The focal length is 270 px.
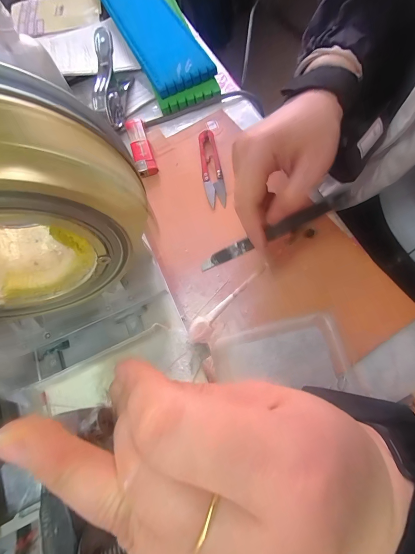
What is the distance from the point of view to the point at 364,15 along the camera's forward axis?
0.219 m

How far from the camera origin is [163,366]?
227 mm

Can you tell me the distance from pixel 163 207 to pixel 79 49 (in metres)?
0.316

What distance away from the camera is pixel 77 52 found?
16.43 inches

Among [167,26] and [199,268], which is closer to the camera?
[199,268]

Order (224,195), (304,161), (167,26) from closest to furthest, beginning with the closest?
(304,161) < (224,195) < (167,26)

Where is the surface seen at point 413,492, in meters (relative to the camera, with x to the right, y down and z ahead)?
(0.090, 0.094, 0.110)

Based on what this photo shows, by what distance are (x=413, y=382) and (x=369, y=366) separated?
0.035 meters

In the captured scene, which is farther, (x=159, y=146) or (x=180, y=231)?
(x=159, y=146)

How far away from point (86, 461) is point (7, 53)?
14.99 inches

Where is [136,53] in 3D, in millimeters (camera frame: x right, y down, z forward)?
(-95, -305, 384)

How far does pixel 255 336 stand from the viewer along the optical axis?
0.236 m

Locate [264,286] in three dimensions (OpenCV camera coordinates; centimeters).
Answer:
(5.6, 1.0, 25.6)

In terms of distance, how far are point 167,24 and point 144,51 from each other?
0.060 metres

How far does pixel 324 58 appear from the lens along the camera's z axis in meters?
0.225

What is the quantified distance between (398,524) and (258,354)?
13.8 cm

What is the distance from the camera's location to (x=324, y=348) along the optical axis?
22.4cm

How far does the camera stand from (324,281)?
244 mm

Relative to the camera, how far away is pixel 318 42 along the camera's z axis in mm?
232

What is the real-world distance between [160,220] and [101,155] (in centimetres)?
19.3

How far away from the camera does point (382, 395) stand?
0.684 ft

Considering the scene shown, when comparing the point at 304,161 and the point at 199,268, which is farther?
the point at 199,268

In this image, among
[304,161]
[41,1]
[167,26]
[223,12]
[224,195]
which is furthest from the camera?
[223,12]
